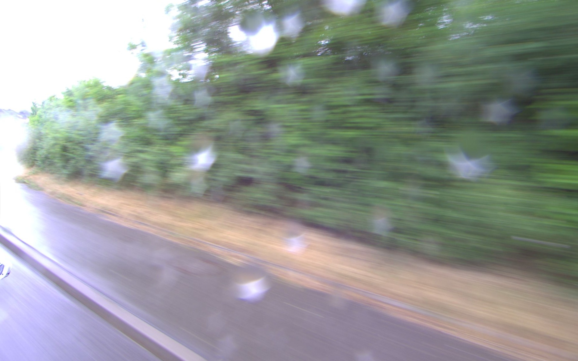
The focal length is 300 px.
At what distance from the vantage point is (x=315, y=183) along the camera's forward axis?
18.5 feet

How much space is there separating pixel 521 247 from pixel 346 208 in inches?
99.2

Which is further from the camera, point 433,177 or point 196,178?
point 196,178

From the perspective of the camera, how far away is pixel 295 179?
5.66 m

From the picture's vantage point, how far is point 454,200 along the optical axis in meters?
4.15

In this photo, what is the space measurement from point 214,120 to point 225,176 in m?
1.98

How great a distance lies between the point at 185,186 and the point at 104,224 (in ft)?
6.37

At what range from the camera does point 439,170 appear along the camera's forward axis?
443 cm

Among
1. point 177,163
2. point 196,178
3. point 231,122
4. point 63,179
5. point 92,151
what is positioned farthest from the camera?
point 63,179

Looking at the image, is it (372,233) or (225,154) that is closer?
(372,233)

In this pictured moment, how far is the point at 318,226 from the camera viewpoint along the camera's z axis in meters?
5.51

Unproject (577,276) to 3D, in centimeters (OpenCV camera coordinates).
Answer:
(333, 98, 344)

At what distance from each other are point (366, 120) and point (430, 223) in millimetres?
1889

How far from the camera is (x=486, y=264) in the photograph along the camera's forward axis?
4.11 metres

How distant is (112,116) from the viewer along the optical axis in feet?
32.9

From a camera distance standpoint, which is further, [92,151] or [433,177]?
[92,151]

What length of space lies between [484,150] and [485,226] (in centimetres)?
100

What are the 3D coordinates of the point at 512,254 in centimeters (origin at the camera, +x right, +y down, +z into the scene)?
(301, 86, 403)

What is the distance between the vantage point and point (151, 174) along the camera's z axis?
23.3 feet

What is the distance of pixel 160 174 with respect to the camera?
26.7ft

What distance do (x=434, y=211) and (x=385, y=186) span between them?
30.3 inches

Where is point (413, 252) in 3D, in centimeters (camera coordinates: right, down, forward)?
(186, 94, 451)

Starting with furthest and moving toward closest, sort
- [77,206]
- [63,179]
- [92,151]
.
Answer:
[63,179]
[92,151]
[77,206]
